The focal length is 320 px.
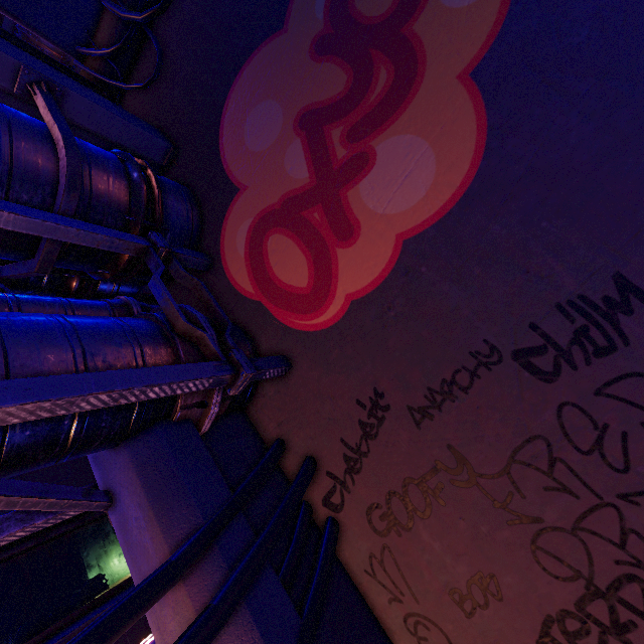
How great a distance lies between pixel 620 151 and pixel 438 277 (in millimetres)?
1693

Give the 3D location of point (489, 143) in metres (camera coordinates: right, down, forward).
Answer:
(1.62, -1.73, 3.12)

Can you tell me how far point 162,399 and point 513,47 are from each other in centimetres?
481

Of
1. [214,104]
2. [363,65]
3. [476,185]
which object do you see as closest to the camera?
[476,185]

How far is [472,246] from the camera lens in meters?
3.16

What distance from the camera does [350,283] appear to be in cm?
382

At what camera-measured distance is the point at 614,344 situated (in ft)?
8.54

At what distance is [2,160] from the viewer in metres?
3.20

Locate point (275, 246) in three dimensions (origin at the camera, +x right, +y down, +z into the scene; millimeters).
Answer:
(-644, -1045, 4430)

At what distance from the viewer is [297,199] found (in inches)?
168

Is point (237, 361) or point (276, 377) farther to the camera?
point (276, 377)

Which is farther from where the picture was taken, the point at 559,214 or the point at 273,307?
the point at 273,307

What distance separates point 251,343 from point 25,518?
2768 millimetres

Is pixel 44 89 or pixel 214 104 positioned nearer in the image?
pixel 44 89

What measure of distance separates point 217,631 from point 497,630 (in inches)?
100

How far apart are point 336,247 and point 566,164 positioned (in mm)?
2299

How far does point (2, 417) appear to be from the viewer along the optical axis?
186cm

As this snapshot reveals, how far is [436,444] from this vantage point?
3.27 m

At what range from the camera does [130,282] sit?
5992 mm

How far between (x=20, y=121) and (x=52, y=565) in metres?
6.21

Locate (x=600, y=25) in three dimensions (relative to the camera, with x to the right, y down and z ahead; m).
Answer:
(2.35, -2.50, 2.72)

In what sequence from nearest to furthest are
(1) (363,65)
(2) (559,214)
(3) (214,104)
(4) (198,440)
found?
(2) (559,214) → (4) (198,440) → (1) (363,65) → (3) (214,104)

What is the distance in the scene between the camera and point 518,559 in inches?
113
